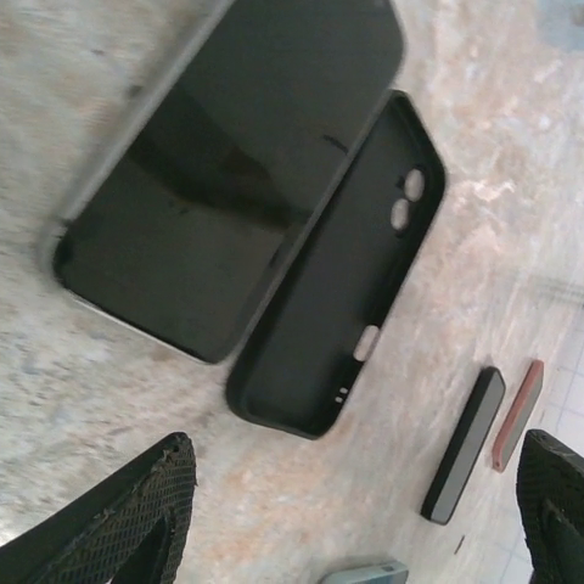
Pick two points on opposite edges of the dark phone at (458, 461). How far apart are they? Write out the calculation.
Physical span ≈ 14.7 cm
Opposite edges: (432, 522), (498, 370)
Span in the image = √((498 − 432)² + (522 − 370)²) = 166 px
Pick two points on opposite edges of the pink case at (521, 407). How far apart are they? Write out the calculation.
Physical span ≈ 15.6 cm
Opposite edges: (494, 467), (543, 361)
Span in the image = √((543 − 494)² + (467 − 361)²) = 117 px
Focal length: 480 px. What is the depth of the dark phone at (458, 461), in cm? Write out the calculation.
Depth = focal length × physical span / span in the image = 480 × 14.7 / 166 = 42.5 cm
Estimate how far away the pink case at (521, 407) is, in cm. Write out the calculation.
Depth = focal length × physical span / span in the image = 480 × 15.6 / 117 = 64.0 cm
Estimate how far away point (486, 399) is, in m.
0.44
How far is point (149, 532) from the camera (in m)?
0.08
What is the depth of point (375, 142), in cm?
19.8
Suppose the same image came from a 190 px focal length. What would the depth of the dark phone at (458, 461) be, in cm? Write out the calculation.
Depth = focal length × physical span / span in the image = 190 × 14.7 / 166 = 16.8 cm
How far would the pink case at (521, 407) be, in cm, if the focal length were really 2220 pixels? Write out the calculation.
Depth = focal length × physical span / span in the image = 2220 × 15.6 / 117 = 296.0 cm
